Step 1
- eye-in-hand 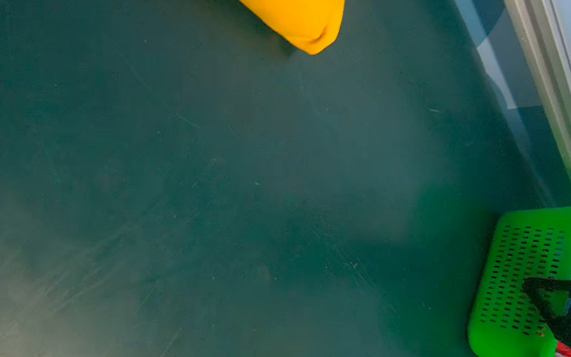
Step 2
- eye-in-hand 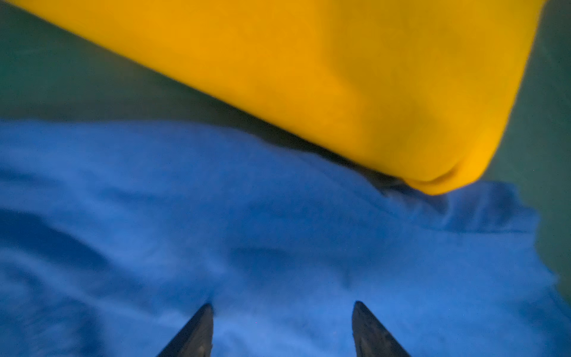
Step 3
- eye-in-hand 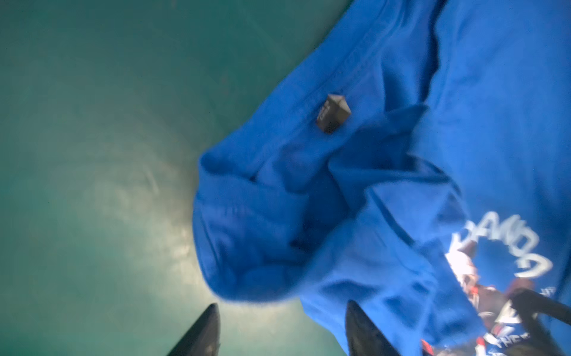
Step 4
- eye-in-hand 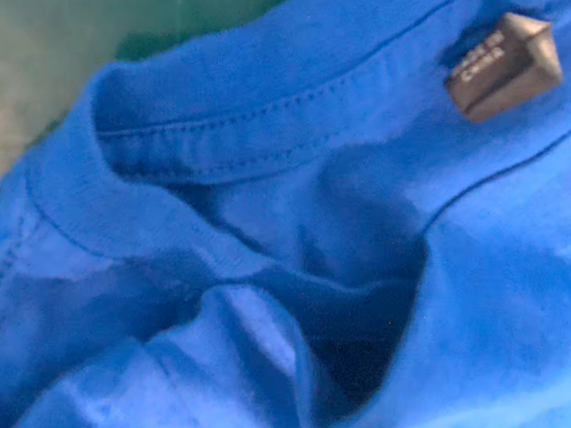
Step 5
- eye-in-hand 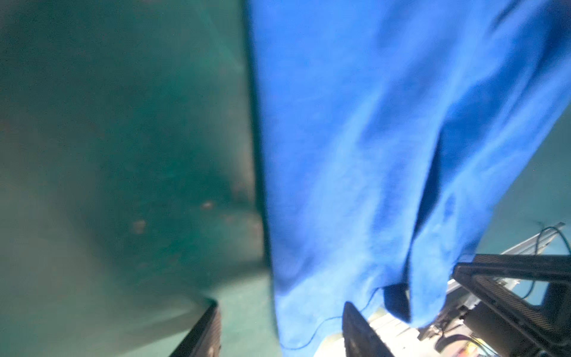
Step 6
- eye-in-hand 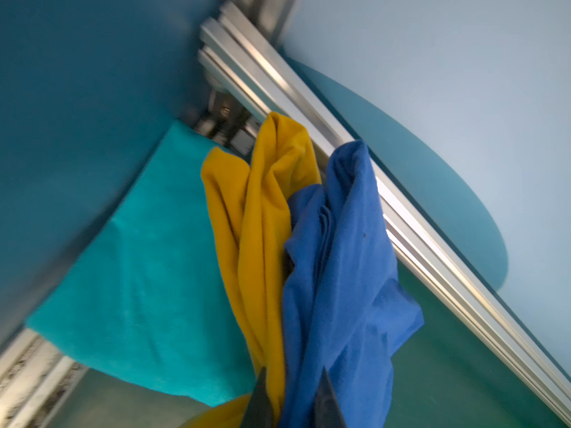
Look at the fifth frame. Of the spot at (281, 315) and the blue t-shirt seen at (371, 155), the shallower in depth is the blue t-shirt seen at (371, 155).
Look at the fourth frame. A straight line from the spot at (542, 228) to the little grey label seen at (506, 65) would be 4 cm long.
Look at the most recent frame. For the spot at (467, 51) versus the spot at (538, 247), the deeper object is the spot at (538, 247).
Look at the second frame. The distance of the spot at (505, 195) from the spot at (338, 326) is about 13 cm.
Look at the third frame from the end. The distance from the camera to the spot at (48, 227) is 9 cm.
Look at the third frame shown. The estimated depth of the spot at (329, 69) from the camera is 11 cm.
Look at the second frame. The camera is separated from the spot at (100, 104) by 9 cm.
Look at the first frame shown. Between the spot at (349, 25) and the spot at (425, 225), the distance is 24 cm.
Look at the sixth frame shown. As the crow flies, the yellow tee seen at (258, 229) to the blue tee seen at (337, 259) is 3 cm.
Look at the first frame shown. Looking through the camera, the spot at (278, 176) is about 31 cm away.
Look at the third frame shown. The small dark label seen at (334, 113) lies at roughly 11 cm from the camera.
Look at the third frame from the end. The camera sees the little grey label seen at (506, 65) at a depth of 10 cm.
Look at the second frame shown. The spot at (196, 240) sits 11 cm from the camera.
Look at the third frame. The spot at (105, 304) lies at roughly 12 cm from the camera.
